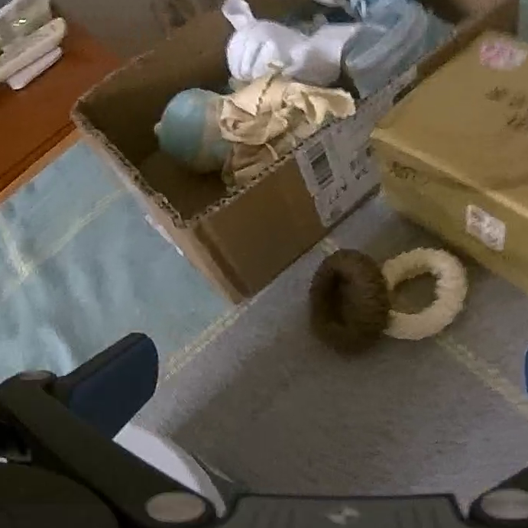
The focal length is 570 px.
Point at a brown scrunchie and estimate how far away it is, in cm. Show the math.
Location: (351, 303)
Opposite edges: (349, 250), (349, 352)
Apparent size = 352 - 250 = 102 px
True size: about 4.4 cm
Depth = focal length * true size / apparent size = 570 * 4.4 / 102 = 24.6 cm
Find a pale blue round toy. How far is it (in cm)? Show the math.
Location: (186, 131)
Opposite edges: (180, 162), (215, 92)
Apparent size = sqrt((215 - 180)^2 + (162 - 92)^2) = 78 px
True size: about 4.2 cm
Depth = focal length * true size / apparent size = 570 * 4.2 / 78 = 30.7 cm
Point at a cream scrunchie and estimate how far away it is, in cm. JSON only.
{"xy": [419, 262], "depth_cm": 25.7}
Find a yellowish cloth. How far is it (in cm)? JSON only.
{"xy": [274, 113], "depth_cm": 27.6}
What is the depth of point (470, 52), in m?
0.267
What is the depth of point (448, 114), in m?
0.242
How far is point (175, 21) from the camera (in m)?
0.968
